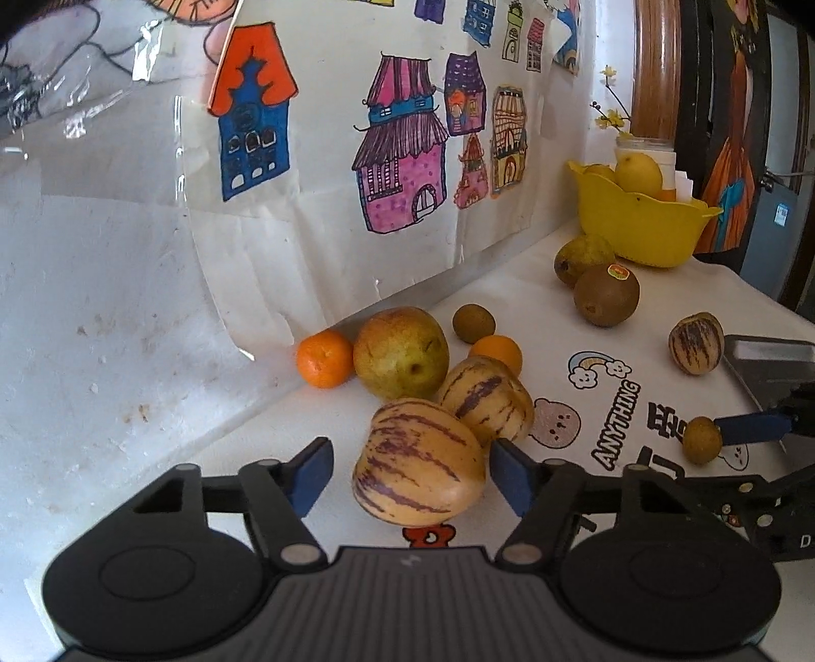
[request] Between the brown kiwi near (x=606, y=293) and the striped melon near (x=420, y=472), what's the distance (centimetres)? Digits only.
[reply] 22.0
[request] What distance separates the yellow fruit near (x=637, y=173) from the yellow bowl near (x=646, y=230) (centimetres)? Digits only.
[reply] 7.1
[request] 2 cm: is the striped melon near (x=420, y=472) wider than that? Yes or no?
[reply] Yes
